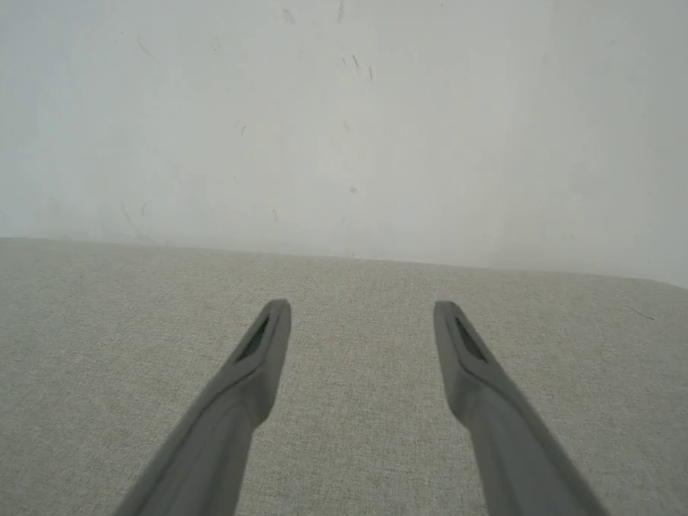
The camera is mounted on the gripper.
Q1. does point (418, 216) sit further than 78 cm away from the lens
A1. No

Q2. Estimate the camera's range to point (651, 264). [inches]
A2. 20.7 in

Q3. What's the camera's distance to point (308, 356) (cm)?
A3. 30.2 cm

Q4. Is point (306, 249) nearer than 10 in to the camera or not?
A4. No

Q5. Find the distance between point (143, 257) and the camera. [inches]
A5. 18.5 in

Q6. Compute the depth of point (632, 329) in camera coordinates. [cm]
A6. 33.5 cm

